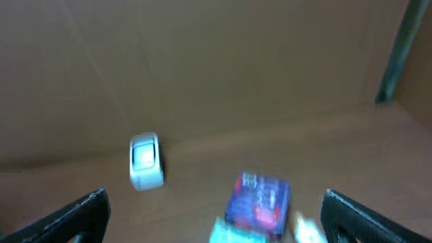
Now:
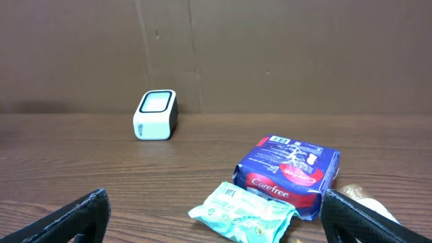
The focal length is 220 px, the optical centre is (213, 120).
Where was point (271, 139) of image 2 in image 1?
[243, 181]
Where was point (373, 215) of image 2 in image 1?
on the gripper
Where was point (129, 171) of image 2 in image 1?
[146, 223]
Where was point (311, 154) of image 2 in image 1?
[271, 190]
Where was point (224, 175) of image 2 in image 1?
[216, 209]
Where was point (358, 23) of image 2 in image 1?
[291, 58]
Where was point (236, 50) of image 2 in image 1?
[198, 91]
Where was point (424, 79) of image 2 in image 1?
[343, 87]
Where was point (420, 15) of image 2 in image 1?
[334, 47]
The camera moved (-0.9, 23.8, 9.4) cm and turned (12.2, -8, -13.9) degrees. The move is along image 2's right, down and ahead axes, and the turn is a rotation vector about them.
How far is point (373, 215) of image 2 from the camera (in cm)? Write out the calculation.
Same point in image 1: it moves with the camera, so can't triangulate
Depth ≈ 6.8 cm
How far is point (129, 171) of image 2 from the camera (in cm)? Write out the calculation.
Same point in image 1: (146, 223)
Lens distortion: small
Corrected for the turn = (146, 223) rotated by (-12.2, 8, 13.9) degrees = (142, 263)
Parallax in y = 263 − 171 = 92 px
Pixels from centre = 263 − 120 = 143 px
Depth = (focal length × move down − pixels from centre × move ahead) ÷ parallax = (220 × 23.8 − 143 × 9.4) ÷ 92 = (5236 − 1344.2) ÷ 92 = 3891.8 ÷ 92 = 42.3 cm
